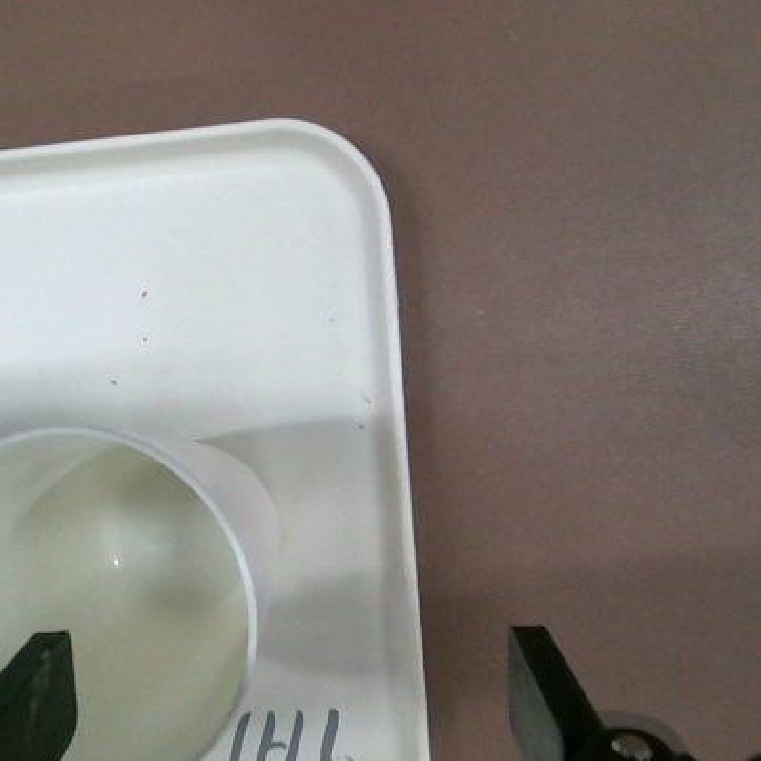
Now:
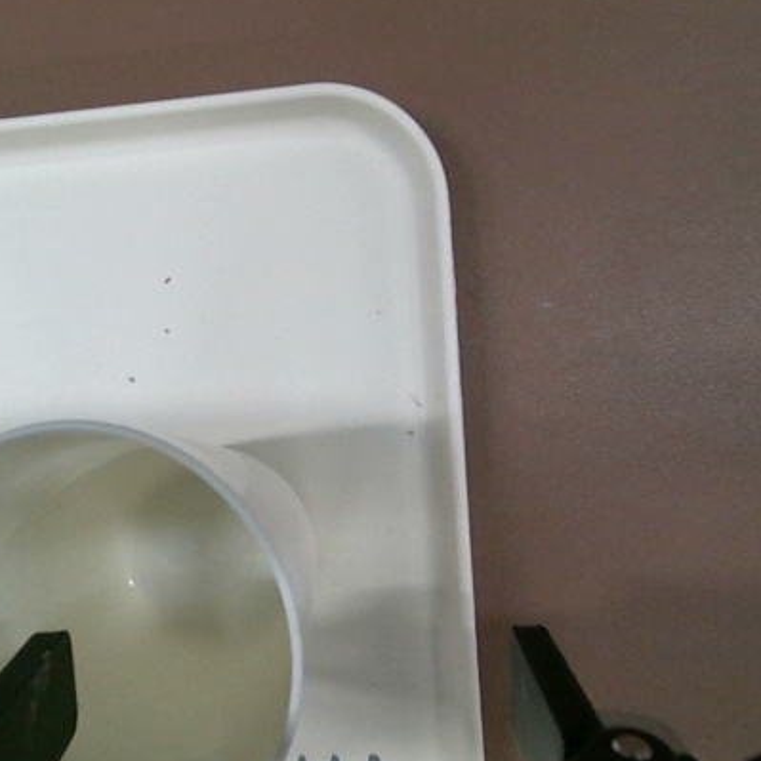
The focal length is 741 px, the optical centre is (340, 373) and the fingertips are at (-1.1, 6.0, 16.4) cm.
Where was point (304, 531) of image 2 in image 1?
[267, 516]
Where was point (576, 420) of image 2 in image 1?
[507, 413]
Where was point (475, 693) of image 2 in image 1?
[419, 656]
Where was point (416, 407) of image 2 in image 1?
[366, 403]
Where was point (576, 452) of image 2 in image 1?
[507, 442]
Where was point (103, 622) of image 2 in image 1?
[93, 601]
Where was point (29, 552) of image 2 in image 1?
[27, 541]
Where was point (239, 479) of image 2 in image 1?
[208, 473]
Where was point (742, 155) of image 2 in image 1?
[650, 179]
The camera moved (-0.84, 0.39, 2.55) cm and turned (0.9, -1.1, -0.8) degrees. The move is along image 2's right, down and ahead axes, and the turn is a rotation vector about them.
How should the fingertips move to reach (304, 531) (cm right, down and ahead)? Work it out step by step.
Same point in image 1: (267, 516)
Lens distortion: small
With the camera's turn undone = (267, 516) rotated by (-0.9, 1.1, 0.8) degrees = (279, 527)
Shift in x = 279 - 304 = -25 px
Pixels from centre = 279 - 340 = -61 px
Depth = (focal length * move right - pixels from centre * move ahead) / shift = (741 * (-0.84) - (-61) * 2.55) / (-25) = (-622.44 - (-155.55)) / (-25) = -466.89 / (-25) = 18.7 cm
Right of the camera = (x - centre x) * depth / focal length = (304 - 340) * 18.7 / 741 = -0.9 cm
Down from the camera = (y - centre y) * depth / focal length = (531 - 373) * 18.7 / 741 = 4.0 cm
From the fingertips = (right, down, depth) - fingertips = (-0.9, 4.0, 18.7) - (-1.1, 6.0, 16.4) = (0.2, -2.0, 2.3) cm
Between the fingers? no
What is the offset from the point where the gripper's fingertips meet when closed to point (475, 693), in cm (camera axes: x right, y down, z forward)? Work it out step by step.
Same point in image 1: (419, 656)
Lens distortion: small
With the camera's turn undone = (419, 656) rotated by (-0.9, 1.1, 0.8) degrees = (430, 671)
Shift in x = 430 - 475 = -45 px
Pixels from centre = 430 - 340 = 90 px
Depth = (focal length * move right - pixels from centre * move ahead) / shift = (741 * (-0.84) - 90 * 2.55) / (-45) = (-622.44 - 229.5) / (-45) = -851.94 / (-45) = 18.9 cm
Right of the camera = (x - centre x) * depth / focal length = (475 - 340) * 18.9 / 741 = 3.4 cm
Down from the camera = (y - centre y) * depth / focal length = (693 - 373) * 18.9 / 741 = 8.2 cm
From the fingertips = (right, down, depth) - fingertips = (3.4, 8.2, 18.9) - (-1.1, 6.0, 16.4) = (4.5, 2.2, 2.5) cm
Between the fingers? no
